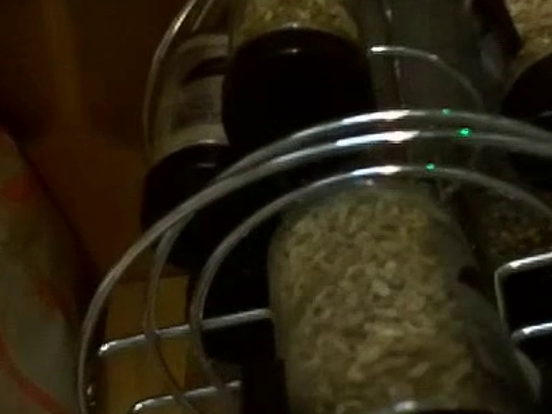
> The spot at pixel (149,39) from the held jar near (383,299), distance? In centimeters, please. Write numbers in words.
Twenty-five centimetres
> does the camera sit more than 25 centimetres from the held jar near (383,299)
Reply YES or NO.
NO
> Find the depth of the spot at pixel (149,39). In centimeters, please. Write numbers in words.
Thirty-nine centimetres
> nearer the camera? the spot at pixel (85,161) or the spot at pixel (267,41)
The spot at pixel (267,41)
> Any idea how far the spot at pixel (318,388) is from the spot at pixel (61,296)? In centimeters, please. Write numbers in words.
Twenty-four centimetres
